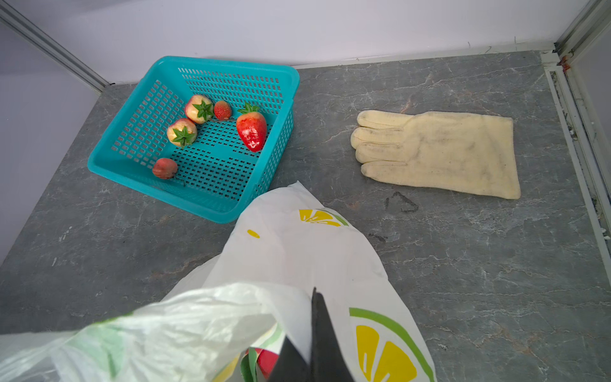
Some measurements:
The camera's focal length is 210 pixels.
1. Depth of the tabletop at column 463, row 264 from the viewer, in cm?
Close to 29.6 cm.
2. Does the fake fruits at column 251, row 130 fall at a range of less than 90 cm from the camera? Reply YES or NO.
YES
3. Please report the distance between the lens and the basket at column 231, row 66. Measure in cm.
It's 39.9 cm away.
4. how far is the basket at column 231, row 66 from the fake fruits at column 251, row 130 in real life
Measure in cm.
11.5 cm or so.
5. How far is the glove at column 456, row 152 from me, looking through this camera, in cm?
I'd estimate 34.5 cm.
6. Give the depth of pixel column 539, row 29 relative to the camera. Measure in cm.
Maybe 39.1 cm.
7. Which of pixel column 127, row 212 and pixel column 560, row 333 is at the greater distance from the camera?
The more distant is pixel column 127, row 212.
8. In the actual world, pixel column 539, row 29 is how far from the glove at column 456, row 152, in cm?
They're about 29.0 cm apart.
